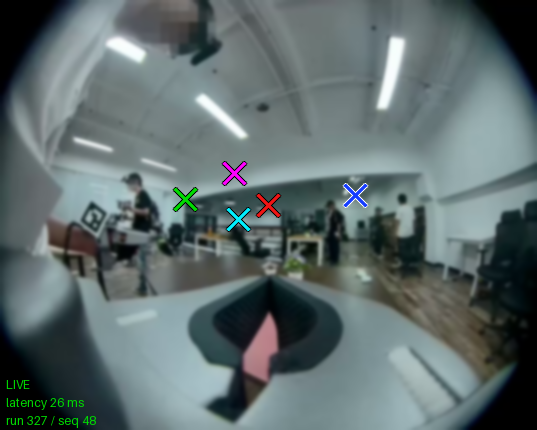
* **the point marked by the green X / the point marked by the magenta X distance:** 9 ft
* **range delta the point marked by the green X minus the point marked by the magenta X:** 3 ft
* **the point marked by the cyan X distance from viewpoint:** 19 ft
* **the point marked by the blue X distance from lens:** 16 ft
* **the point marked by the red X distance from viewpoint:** 19 ft
